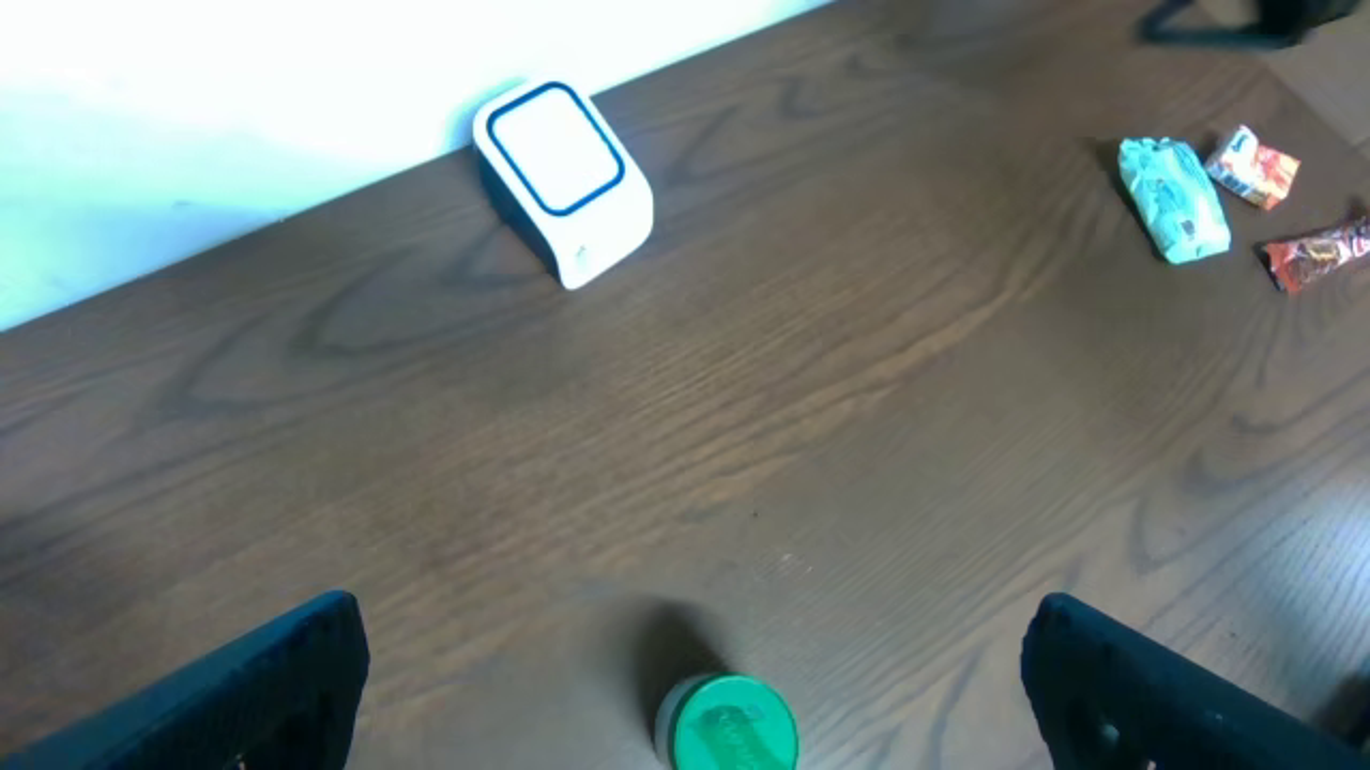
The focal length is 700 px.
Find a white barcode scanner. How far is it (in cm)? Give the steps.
Position in the image: (564, 180)
Edge pixels: (502, 95), (617, 260)
Size in the image = sqrt((617 - 502)^2 + (260 - 95)^2) = 201 px
True size ≈ 13.7 cm
Distance from the camera = focal length * true size / size in the image = 700 * 13.7 / 201 = 47.7 cm
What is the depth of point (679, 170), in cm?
58.5
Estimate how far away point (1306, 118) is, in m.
0.753
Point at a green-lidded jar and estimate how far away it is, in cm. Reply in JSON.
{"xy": [724, 717], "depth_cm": 35.8}
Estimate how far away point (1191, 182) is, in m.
0.627
